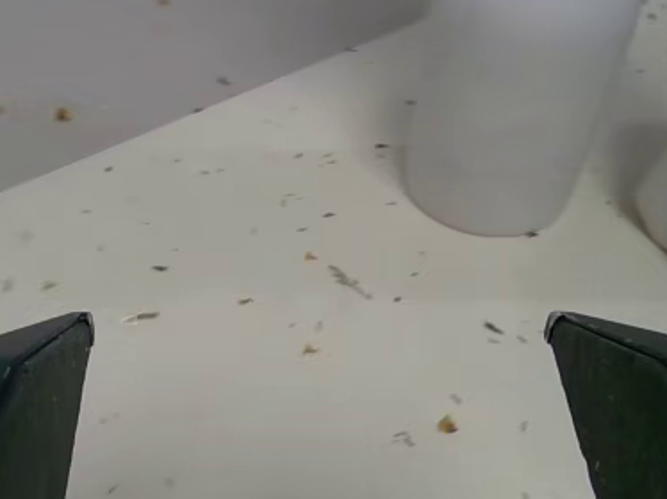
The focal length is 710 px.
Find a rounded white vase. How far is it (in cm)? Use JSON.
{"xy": [534, 13], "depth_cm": 23.9}
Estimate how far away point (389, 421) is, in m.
0.242
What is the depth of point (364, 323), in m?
0.273
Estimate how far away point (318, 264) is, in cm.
29.6
